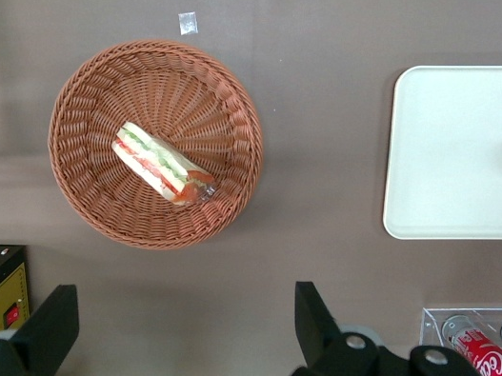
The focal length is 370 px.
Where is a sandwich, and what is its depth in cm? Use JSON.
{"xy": [160, 164], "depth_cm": 46.4}
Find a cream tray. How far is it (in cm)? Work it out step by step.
Position in the image: (457, 157)
Edges: (447, 66), (447, 239)
Size in pixels = 239 - 66 = 173 px
True size: about 26.5 cm
Distance from the camera = focal length * true size / size in pixels = 370 * 26.5 / 173 = 56.7 cm
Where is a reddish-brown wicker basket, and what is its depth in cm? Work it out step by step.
Position in the image: (93, 108)
Edges: (79, 68), (232, 221)
Size in pixels = sqrt((232 - 79)^2 + (221 - 68)^2) = 216 px
True size: about 29.5 cm
Distance from the camera = focal length * true size / size in pixels = 370 * 29.5 / 216 = 50.5 cm
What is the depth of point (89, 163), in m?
0.553
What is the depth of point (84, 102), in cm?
52.1
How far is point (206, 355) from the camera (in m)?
0.624
